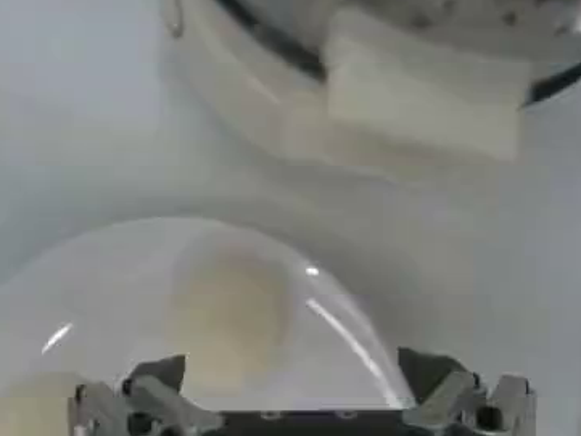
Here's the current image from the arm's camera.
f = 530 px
Which object lies further away from the lens, pixel (319, 353) or pixel (502, 235)?
=> Pixel (502, 235) sits farther back.
What distance is pixel (234, 224) from the camera at, in m?
=> Around 0.380 meters.
Estimate the distance between the camera and pixel (338, 275). In m, please.
=> 0.387 meters or so.
Where along the depth axis is pixel (277, 293), counting from the camera, in m?
=> That's 0.359 meters.
Based on this photo, what's the distance between pixel (319, 353) and pixel (208, 274), in m?
=> About 0.094 meters.
Let me check the distance from pixel (247, 158) to pixel (338, 275). In m, please.
=> Looks like 0.110 meters.
How far away from the viewer does pixel (208, 274) sit, in m?
=> Pixel (208, 274) sits about 0.352 meters away.
